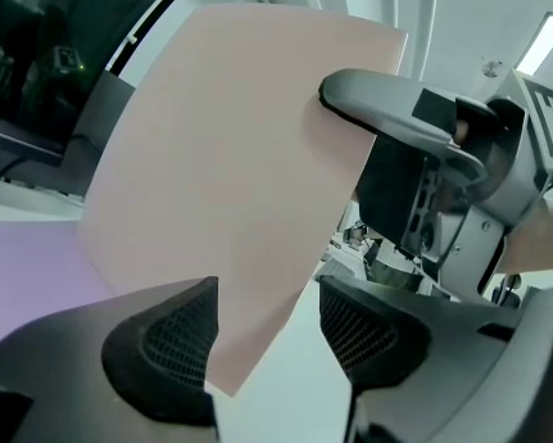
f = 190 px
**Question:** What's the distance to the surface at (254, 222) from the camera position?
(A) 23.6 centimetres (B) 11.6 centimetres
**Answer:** B

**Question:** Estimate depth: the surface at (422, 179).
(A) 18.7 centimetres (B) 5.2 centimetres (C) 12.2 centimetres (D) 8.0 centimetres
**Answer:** C

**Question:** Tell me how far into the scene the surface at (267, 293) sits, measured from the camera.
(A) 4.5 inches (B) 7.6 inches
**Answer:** A

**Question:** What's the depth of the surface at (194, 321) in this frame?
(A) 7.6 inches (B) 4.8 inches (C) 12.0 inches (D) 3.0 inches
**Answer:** D

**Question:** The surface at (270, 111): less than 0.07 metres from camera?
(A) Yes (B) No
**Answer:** B

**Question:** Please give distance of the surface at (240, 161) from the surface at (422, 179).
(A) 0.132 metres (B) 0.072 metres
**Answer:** A

